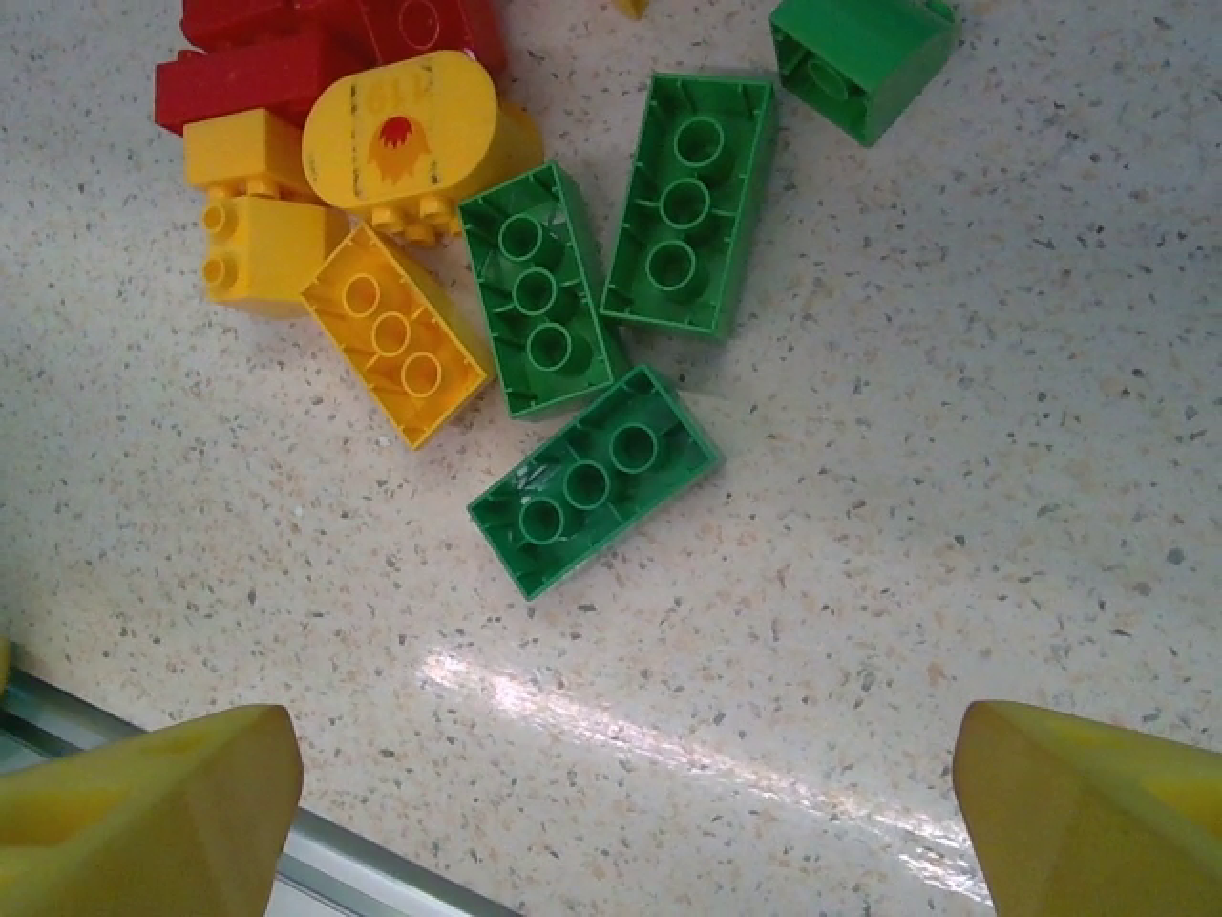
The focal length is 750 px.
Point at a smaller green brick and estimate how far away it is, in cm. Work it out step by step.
Location: (531, 247)
Opposite edges: (484, 307), (600, 275)
Apparent size = √((600 − 484)² + (307 − 275)²) = 120 px
Physical size ≈ 3.3 cm
Distance = focal length × physical size / apparent size = 750 × 3.3 / 120 = 20.6 cm
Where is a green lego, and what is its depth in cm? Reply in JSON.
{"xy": [860, 58], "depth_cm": 16.8}
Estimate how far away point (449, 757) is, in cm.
23.3
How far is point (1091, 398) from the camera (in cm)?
17.9
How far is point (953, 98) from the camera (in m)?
0.190
